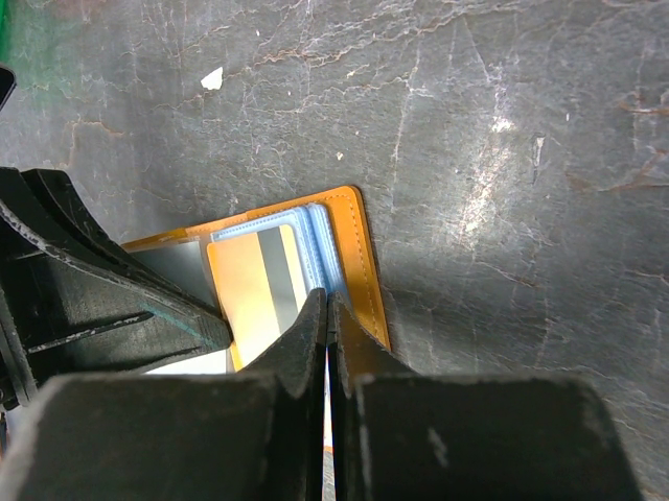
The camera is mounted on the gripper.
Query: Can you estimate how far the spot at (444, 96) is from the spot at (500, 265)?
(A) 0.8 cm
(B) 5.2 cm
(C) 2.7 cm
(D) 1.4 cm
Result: (B)
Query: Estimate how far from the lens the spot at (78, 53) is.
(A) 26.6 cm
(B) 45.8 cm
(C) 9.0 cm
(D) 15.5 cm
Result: (A)
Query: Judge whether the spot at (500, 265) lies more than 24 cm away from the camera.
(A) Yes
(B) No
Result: (B)
